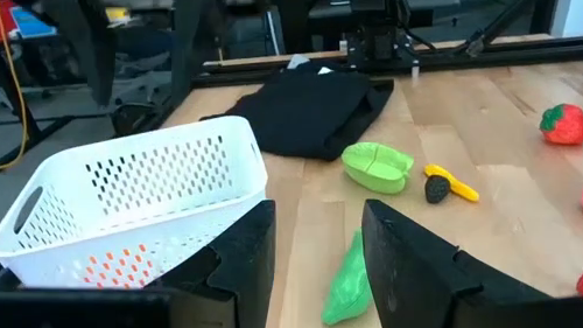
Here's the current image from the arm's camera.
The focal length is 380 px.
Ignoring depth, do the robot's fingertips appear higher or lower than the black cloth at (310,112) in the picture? lower
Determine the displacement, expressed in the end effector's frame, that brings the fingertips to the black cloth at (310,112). 2.2 centimeters to the right, then 7.5 centimeters down, then 41.9 centimeters forward
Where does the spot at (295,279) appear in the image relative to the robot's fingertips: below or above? below
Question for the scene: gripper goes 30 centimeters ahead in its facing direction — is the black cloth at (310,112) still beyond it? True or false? true
